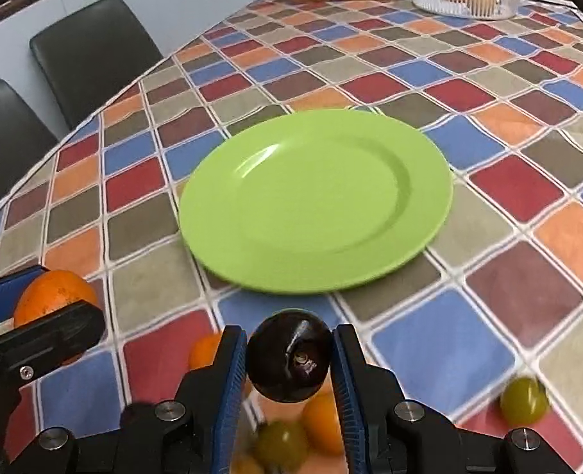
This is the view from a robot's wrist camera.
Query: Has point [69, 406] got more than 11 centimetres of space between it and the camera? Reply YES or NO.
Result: YES
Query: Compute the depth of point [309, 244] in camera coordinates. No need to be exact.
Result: It's about 29 centimetres away.
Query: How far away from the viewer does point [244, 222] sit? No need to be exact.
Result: Depth: 31 centimetres.
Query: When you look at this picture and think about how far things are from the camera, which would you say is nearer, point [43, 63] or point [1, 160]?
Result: Point [1, 160] is nearer the lens.
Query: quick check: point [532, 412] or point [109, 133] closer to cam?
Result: Point [532, 412].
